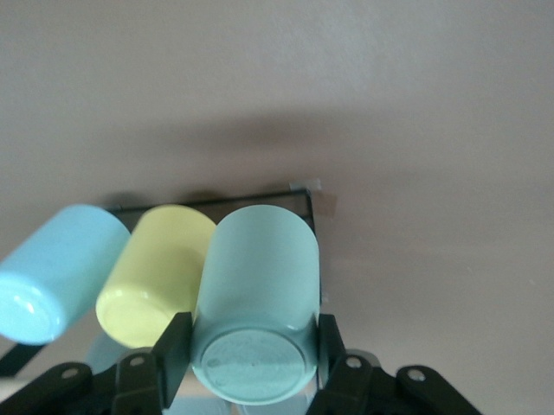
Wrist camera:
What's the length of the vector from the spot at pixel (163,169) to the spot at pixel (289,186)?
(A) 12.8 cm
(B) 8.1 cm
A
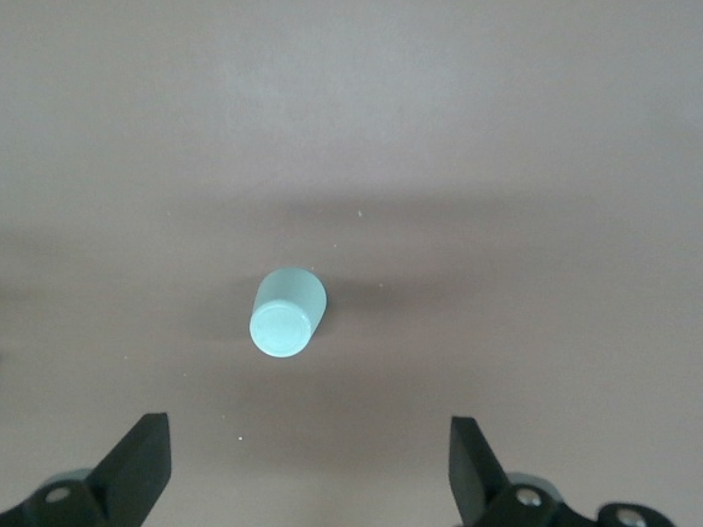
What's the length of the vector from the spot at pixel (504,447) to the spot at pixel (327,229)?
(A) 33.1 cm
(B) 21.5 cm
A
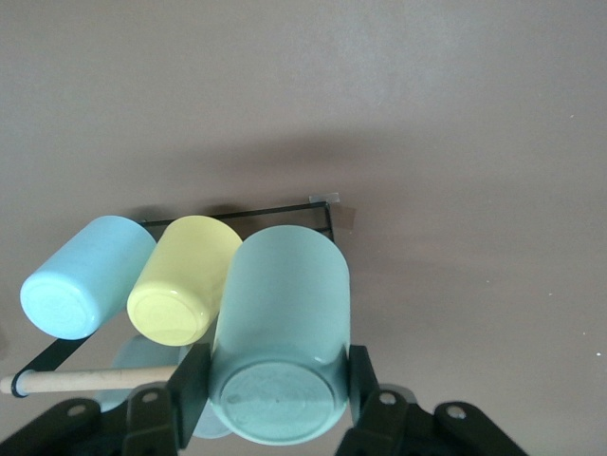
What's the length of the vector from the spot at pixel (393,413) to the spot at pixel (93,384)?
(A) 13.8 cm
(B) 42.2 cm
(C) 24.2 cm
C
